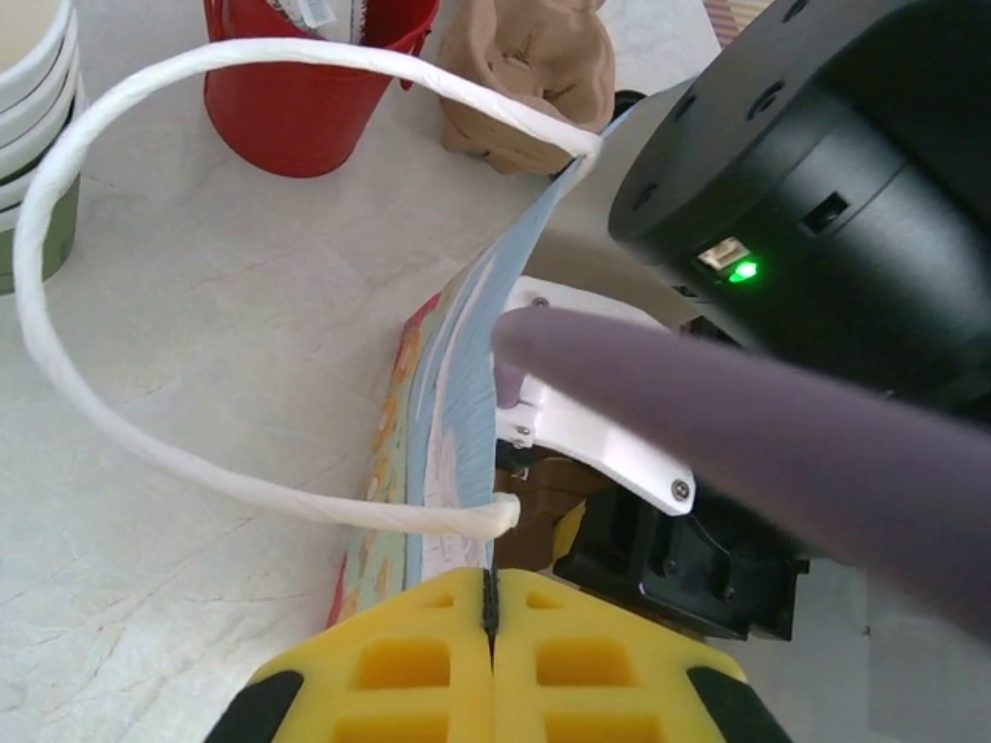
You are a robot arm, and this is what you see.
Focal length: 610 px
Query: Is the cream cups at <31, 64> closer to the image's right edge than to its left edge?
Result: No.
Query: If the takeout coffee at <59, 245> had to be moved to sit on the centre marker, should it go right or left?
Result: Right.
Query: After rotating the image 180 degrees, would the takeout coffee at <59, 245> be shown lower than the cream cups at <31, 64>?
Result: No.
Query: If two balls were rolled at equal speed straight from the camera, one to the takeout coffee at <59, 245> and one to the cream cups at <31, 64>, which object would be hit later, the takeout coffee at <59, 245> or the cream cups at <31, 64>?
Result: The takeout coffee.
